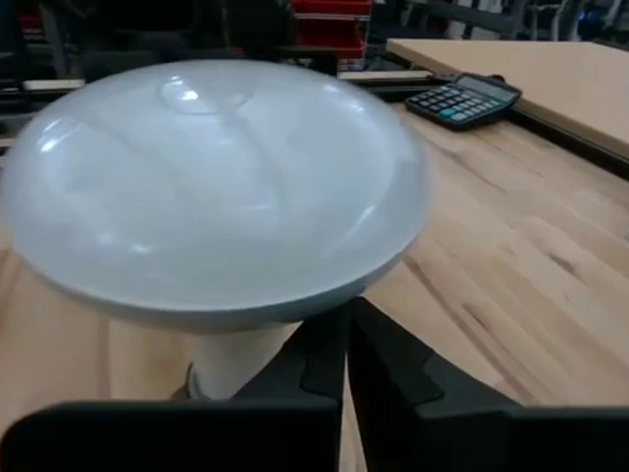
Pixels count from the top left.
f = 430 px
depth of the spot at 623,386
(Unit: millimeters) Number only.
205
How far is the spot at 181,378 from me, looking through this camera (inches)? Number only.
7.4
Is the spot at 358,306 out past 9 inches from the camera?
No
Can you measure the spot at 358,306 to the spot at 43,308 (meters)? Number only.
0.188
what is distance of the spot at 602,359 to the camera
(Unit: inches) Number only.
8.5
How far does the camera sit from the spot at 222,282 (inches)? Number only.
2.8
